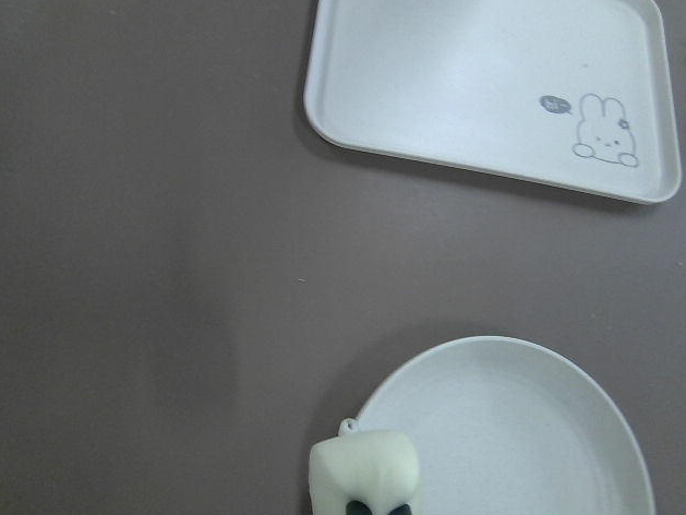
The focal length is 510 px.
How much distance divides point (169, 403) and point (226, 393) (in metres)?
0.03

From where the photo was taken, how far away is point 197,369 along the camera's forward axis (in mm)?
297

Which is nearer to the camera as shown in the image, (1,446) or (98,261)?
(1,446)

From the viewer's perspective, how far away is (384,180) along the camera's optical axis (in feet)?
1.18

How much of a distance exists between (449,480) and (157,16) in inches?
14.46

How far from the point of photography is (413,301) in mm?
337

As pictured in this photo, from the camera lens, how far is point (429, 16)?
1.350 feet

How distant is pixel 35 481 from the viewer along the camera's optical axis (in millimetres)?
263

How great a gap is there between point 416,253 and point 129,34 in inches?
9.85

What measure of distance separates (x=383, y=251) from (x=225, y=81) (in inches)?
6.41

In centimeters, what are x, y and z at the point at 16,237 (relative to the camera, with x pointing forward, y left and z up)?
(29.7, 19.2, 1.2)

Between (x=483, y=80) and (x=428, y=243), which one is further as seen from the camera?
(x=483, y=80)

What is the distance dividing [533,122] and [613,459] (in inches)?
9.82

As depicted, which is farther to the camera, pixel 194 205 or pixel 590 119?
pixel 590 119

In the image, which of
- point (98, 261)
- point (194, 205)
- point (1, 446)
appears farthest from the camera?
point (194, 205)

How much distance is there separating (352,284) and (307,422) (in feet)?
0.30

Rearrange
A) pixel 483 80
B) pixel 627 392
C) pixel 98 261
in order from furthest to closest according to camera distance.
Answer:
pixel 483 80
pixel 627 392
pixel 98 261

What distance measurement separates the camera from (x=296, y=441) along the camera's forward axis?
0.30 m

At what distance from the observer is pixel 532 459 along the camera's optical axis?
31.9cm

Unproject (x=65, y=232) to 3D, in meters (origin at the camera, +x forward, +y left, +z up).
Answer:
(0.304, 0.166, 0.015)

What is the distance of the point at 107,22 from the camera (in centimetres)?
35.1

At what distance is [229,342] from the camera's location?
305mm

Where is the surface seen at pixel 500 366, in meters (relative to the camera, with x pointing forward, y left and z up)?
(0.322, -0.100, -0.069)
